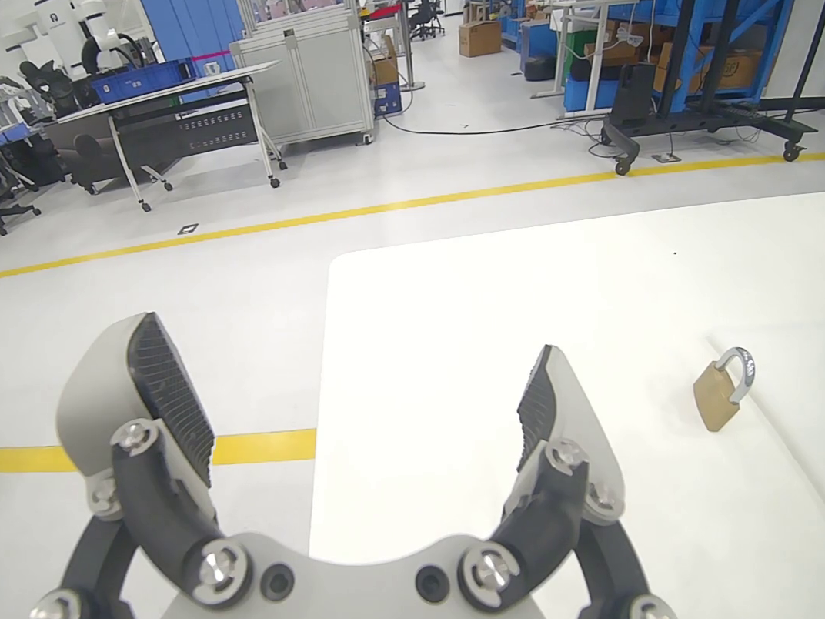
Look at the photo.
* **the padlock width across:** 0.034 m
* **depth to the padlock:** 0.263 m
